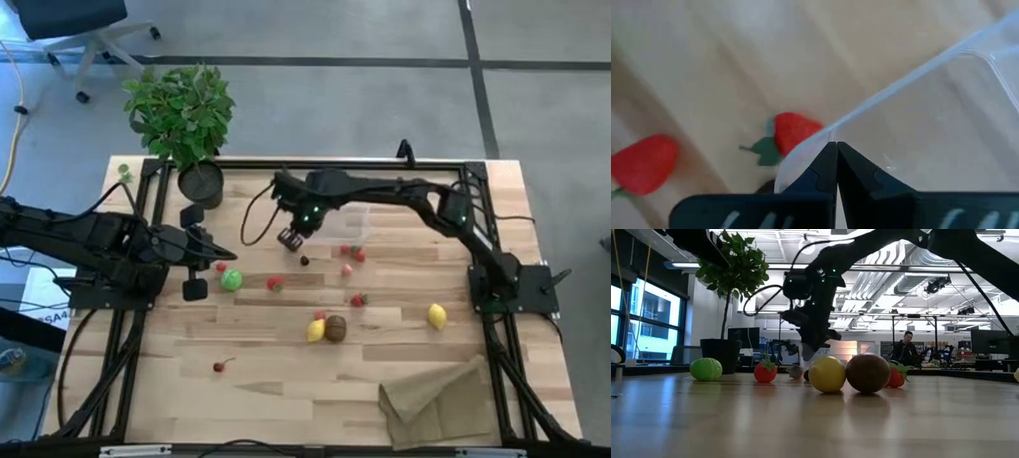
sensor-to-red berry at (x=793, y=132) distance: 14 cm.
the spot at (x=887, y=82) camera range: 14 cm.
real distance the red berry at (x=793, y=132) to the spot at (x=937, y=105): 10 cm.
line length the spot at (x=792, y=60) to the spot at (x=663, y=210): 17 cm.
